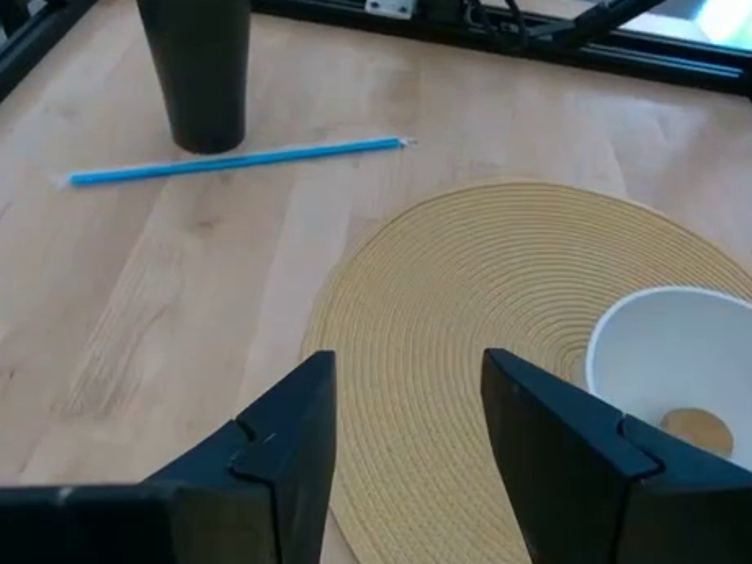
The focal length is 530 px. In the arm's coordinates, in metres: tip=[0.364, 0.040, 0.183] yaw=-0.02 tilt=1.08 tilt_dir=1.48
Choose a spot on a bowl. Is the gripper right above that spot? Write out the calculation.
Bowl: pixel (692, 350)
Going straight down, the gripper lands: below the image
Error right in the image ~ 0.206 m
Error up in the image ~ 0.113 m
Image right, in the arm's axes = (cos(yaw), sin(yaw)) = (cos(-0.02), sin(-0.02)) = (1.000, -0.020)
Image up, in the arm's axes = (-sin(yaw), cos(yaw)) = (0.020, 1.000)
Move = error right * image right + error up * image up = 0.206 * (1.000, -0.020) + 0.113 * (0.020, 1.000) = (0.208, 0.109) m
New position = tip + move = (0.364, 0.040) + (0.208, 0.109) = (0.572, 0.149) m
Distance to move = sqrt(0.208**2 + 0.109**2) = 0.235 m
Lined up (within 0.02 m)? 0.235 >= 0.02, so no
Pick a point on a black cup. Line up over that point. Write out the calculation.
Black cup: pixel (195, 7)
Going straight down, the gripper lands: below the image
Error right in the image ~ -0.105 m
Error up in the image ~ 0.284 m
Image right, in the arm's axes = (cos(yaw), sin(yaw)) = (cos(-0.02), sin(-0.02)) = (1.000, -0.020)
Image up, in the arm's axes = (-sin(yaw), cos(yaw)) = (0.020, 1.000)
Move = error right * image right + error up * image up = -0.105 * (1.000, -0.020) + 0.284 * (0.020, 1.000) = (-0.099, 0.286) m
New position = tip + move = (0.364, 0.040) + (-0.099, 0.286) = (0.265, 0.326) m
Distance to move = sqrt((-0.099)**2 + 0.286**2) = 0.303 m
Lined up to begin with (within 0.02 m)? 0.303 >= 0.02, so no
